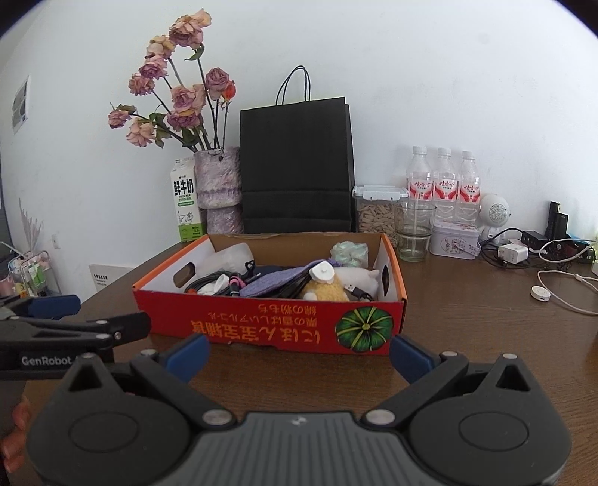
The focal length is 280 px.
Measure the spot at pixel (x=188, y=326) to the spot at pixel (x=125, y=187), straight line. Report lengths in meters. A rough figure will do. 0.85m.
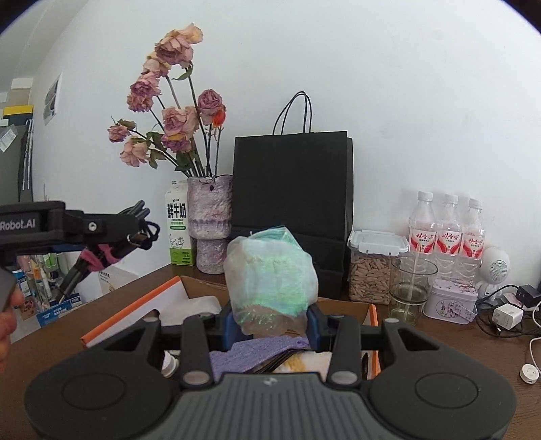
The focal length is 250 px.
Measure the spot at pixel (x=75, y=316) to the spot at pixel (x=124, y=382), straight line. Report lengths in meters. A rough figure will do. 0.51m.
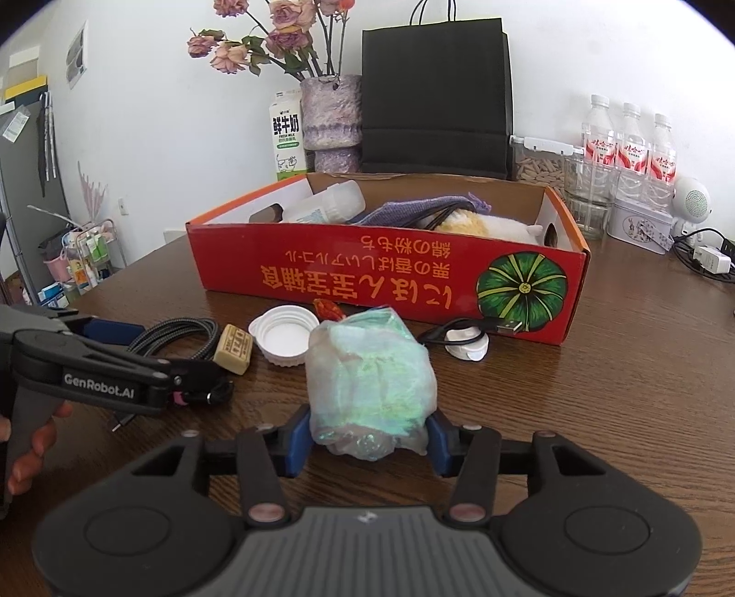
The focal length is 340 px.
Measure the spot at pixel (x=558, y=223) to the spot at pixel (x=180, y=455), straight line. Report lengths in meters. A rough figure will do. 0.31m.
